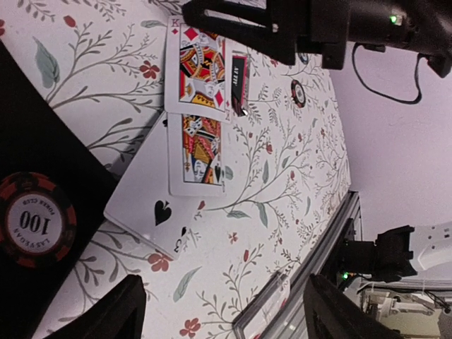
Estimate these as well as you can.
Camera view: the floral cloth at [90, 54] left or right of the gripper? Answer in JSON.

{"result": "left"}

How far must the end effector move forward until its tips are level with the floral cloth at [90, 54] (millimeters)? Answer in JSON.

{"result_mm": 69}

